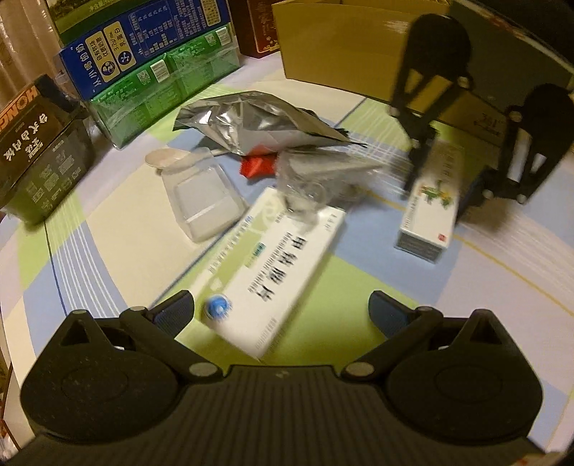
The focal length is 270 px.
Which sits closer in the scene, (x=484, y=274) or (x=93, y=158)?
(x=484, y=274)

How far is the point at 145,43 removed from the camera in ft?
0.860

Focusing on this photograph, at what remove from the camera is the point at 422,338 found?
0.070 m

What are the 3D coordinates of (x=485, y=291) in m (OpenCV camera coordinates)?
(0.157, 0.052, 0.161)

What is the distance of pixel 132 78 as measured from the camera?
0.276 m

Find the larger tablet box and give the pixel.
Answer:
[273, 272]

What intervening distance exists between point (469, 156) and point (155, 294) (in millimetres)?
340

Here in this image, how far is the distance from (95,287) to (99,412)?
0.233 metres

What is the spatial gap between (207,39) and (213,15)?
0.045 meters

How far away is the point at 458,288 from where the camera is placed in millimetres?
169

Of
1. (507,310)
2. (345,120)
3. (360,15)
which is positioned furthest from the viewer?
(345,120)

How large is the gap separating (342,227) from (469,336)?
15.2cm

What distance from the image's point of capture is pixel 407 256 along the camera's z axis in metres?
0.192

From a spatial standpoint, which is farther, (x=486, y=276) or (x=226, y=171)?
(x=226, y=171)

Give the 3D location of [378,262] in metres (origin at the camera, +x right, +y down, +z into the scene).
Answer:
(0.070, 0.028, 0.193)

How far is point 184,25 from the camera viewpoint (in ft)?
0.957

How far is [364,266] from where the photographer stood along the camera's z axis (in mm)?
193

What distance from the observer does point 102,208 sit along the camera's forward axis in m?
0.273
